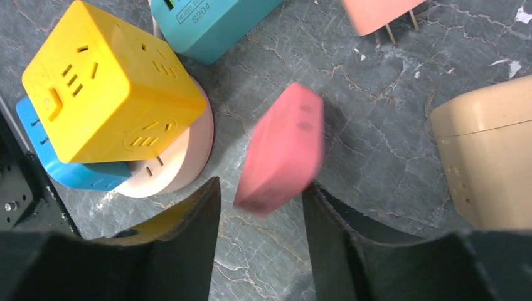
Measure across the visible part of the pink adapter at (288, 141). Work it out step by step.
Physical size ≈ 6.6 cm
Edges: (267, 214), (305, 87)
Apparent size = √((305 - 267)² + (214 - 87)²) = 133 px
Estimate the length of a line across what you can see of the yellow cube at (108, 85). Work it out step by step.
Physical size ≈ 8.0 cm
Edges: (51, 143), (156, 38)
Apparent size = √((156 - 51)² + (143 - 38)²) = 148 px
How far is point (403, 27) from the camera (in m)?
0.152
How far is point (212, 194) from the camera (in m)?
0.121
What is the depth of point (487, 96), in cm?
9.3
